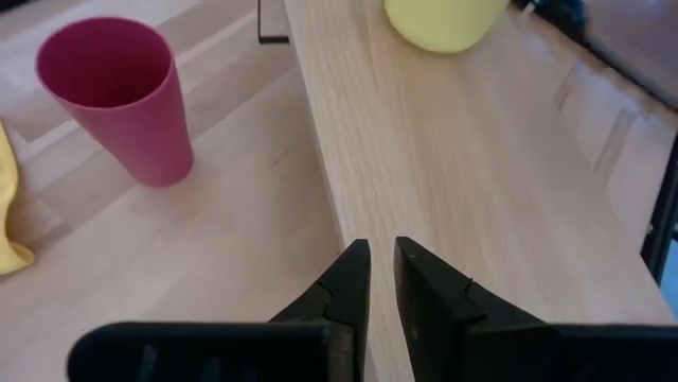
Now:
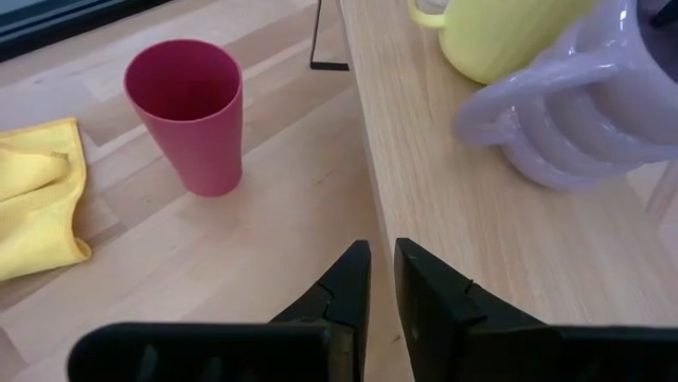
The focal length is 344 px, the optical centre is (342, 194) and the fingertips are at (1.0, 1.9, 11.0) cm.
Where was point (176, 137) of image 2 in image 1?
[109, 126]
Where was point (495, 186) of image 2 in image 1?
[445, 153]
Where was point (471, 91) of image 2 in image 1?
[420, 58]
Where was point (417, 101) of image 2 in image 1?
[363, 73]
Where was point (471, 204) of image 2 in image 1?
[422, 172]
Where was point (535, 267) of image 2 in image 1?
[486, 229]
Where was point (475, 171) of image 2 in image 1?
[425, 140]
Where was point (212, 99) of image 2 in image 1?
[147, 82]
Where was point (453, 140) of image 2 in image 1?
[402, 110]
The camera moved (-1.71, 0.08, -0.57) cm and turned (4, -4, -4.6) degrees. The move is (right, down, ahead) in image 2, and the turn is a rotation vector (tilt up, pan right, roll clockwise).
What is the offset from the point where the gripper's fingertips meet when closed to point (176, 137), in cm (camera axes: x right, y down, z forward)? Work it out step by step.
In image 1: (109, 126)
Lens distortion: small, but the shift is too small to rely on once the turn is undone
Depth ~ 24.0 cm
Right of the camera = (x - centre x) * depth / focal length = (176 - 342) * 24.0 / 344 = -11.6 cm
Down from the camera = (y - centre y) * depth / focal length = (137 - 194) * 24.0 / 344 = -4.0 cm
Offset = (right, down, depth) - fingertips = (-11.6, -4.0, 24.0) - (1.0, 1.9, 11.0) = (-12.6, -5.9, 13.0) cm
Between the fingers? no
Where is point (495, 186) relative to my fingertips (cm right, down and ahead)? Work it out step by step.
In image 1: (445, 153)
Lens distortion: small
Corrected for the turn = (445, 153) rotated by (-4, 4, 4.6) degrees = (473, 186)
Shift in x = 473 - 495 = -22 px
Pixels from centre = 473 - 342 = 131 px
Depth = (focal length * move right - pixels from centre * move ahead) / shift = (344 * (-1.71) - 131 * (-0.57)) / (-22) = (-588.24 - (-74.67)) / (-22) = -513.57 / (-22) = 23.3 cm
Right of the camera = (x - centre x) * depth / focal length = (495 - 342) * 23.3 / 344 = 10.4 cm
Down from the camera = (y - centre y) * depth / focal length = (186 - 194) * 23.3 / 344 = -0.5 cm
Offset = (right, down, depth) - fingertips = (10.4, -0.5, 23.3) - (1.0, 1.9, 11.0) = (9.4, -2.4, 12.3) cm
Between the fingers? no
